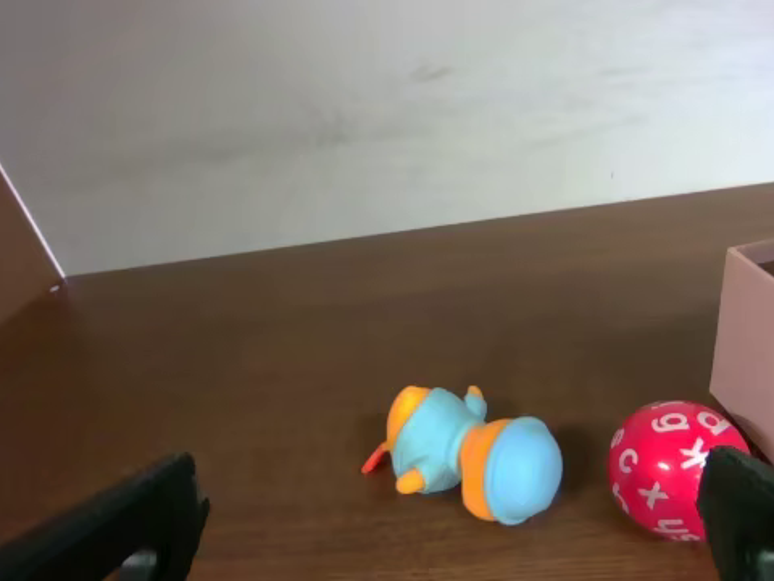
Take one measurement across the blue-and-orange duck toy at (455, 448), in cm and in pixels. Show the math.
True size ≈ 10.1 cm
Opposite edges: (388, 416), (553, 494)
Apparent size = sqrt((553 - 388)^2 + (494 - 416)^2) = 183 px
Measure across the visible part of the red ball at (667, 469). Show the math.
True size ≈ 6.2 cm
Opposite edges: (639, 524), (701, 405)
Apparent size = sqrt((701 - 639)^2 + (524 - 405)^2) = 134 px
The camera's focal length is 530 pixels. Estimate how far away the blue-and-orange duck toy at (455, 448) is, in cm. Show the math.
Depth = focal length * true size / apparent size = 530 * 10.1 / 183 = 29.3 cm
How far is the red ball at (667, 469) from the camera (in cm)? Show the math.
Depth = focal length * true size / apparent size = 530 * 6.2 / 134 = 24.5 cm
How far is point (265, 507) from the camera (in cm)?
30.6
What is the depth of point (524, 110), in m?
0.56
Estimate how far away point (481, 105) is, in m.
0.56
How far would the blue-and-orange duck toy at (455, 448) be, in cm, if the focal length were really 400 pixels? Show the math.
Depth = focal length * true size / apparent size = 400 * 10.1 / 183 = 22.1 cm
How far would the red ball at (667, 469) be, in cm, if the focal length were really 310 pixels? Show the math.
Depth = focal length * true size / apparent size = 310 * 6.2 / 134 = 14.3 cm
